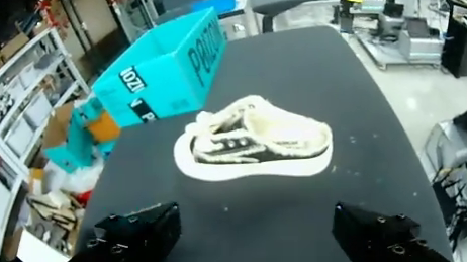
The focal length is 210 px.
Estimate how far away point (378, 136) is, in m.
0.33
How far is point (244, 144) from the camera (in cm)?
27.7
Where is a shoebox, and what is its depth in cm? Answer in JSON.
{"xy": [163, 76], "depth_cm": 42.2}
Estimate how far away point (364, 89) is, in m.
0.42
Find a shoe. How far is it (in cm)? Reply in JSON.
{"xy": [253, 137], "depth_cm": 26.9}
